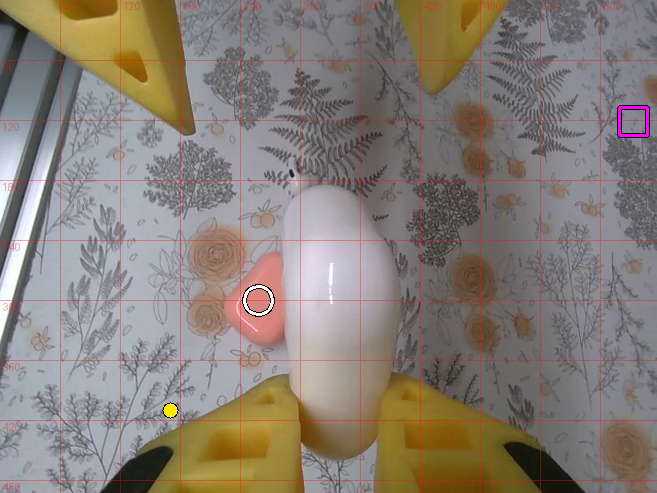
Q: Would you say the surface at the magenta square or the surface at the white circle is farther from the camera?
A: the surface at the magenta square
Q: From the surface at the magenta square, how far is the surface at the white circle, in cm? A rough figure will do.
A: 42 cm
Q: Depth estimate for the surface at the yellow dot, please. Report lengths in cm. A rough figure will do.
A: 25 cm
